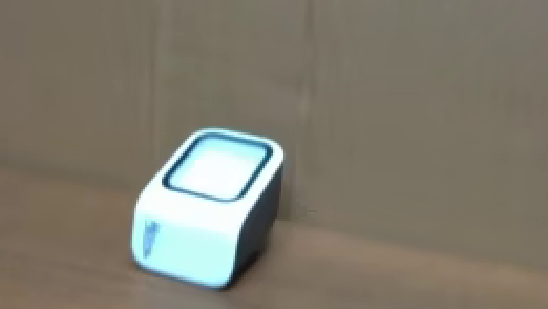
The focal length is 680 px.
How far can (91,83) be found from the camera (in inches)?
27.33

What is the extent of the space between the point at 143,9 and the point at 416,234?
331mm

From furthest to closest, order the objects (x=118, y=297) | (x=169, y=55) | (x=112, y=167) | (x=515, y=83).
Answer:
(x=112, y=167)
(x=169, y=55)
(x=515, y=83)
(x=118, y=297)

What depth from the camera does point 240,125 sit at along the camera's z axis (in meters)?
0.658

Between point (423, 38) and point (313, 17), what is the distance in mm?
97

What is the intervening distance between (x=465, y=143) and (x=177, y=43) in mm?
281

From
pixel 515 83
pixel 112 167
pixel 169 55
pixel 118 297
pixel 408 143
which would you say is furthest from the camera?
pixel 112 167

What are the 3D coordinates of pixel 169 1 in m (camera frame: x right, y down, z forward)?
(-0.096, -0.139, 0.650)

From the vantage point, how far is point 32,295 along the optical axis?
0.495 meters

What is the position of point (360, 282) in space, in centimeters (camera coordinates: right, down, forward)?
(7.1, 10.6, 55.3)

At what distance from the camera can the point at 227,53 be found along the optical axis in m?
0.645

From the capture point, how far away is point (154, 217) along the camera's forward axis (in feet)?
1.727

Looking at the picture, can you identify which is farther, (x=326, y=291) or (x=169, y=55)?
(x=169, y=55)

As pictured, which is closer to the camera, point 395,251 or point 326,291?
point 326,291

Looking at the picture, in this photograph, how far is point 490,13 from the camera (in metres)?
0.569

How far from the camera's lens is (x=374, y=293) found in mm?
539

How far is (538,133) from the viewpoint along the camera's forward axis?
22.76 inches

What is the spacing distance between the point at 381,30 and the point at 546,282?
0.262 meters

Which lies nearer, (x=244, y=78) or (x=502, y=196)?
(x=502, y=196)

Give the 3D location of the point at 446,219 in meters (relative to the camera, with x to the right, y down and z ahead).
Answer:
(0.158, 0.060, 0.618)

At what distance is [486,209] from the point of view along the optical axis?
606 mm

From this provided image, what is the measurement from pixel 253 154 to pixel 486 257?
0.774ft

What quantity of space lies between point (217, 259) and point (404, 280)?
0.163 m
